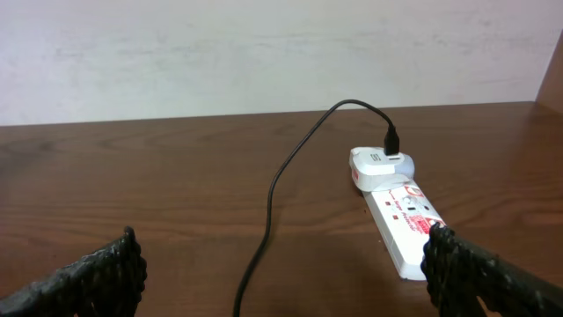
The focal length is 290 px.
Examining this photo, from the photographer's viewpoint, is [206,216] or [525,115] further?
[525,115]

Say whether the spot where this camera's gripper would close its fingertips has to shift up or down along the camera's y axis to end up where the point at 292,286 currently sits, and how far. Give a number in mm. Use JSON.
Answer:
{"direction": "down", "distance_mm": 85}

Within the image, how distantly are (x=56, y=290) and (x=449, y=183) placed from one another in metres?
0.421

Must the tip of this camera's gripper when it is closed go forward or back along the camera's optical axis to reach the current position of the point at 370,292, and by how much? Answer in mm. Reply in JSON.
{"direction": "forward", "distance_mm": 159}

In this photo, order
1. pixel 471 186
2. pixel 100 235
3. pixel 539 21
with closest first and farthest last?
pixel 100 235, pixel 471 186, pixel 539 21

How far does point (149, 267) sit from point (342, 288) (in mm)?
192

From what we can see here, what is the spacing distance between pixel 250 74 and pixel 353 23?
0.711ft

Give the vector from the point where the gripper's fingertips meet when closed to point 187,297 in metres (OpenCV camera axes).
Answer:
(-0.083, 0.093, 0.164)

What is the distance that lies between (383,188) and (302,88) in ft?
1.055

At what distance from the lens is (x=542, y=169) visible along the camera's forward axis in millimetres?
398

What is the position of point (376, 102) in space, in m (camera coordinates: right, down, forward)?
(0.209, -0.116, 0.607)

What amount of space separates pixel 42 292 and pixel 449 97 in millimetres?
702

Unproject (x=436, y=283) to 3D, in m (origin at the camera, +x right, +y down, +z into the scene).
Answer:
(0.047, 0.037, 0.084)

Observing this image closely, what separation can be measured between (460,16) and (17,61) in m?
0.848

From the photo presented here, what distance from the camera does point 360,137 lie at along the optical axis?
0.501 m

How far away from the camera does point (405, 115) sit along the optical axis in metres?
0.573

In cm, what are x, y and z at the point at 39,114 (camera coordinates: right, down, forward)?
(-51.0, -9.2, 60.1)

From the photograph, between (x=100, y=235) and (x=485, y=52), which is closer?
(x=100, y=235)

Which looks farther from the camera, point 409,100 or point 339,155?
point 409,100

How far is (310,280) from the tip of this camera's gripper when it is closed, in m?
0.194

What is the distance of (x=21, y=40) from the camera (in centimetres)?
52.9

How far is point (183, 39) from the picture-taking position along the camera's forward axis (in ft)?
1.750

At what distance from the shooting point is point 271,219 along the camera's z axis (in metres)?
0.339

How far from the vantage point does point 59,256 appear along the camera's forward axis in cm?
30.6

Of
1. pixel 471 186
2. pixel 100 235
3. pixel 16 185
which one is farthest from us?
pixel 16 185

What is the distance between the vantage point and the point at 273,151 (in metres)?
0.476

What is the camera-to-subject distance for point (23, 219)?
14.22 inches
